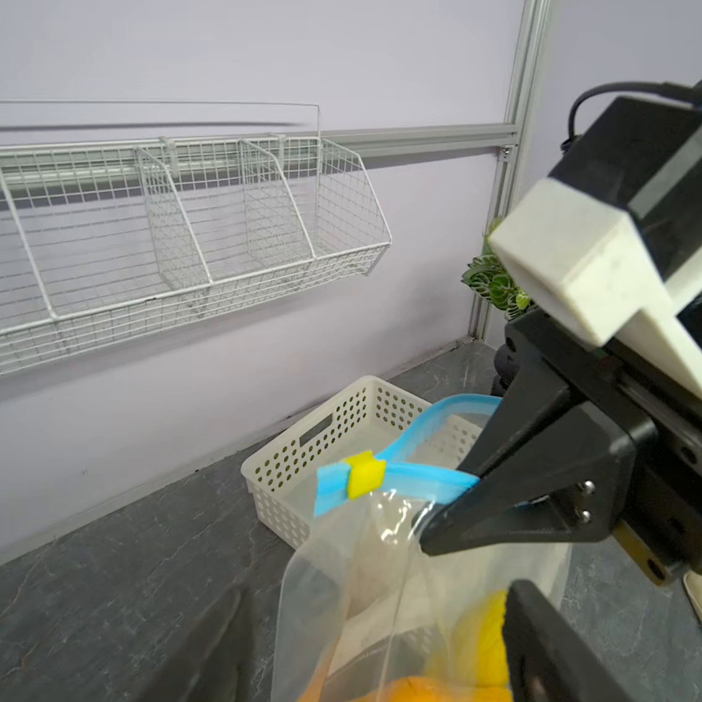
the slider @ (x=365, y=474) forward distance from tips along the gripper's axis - 1.8 inches
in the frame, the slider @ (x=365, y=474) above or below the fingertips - above
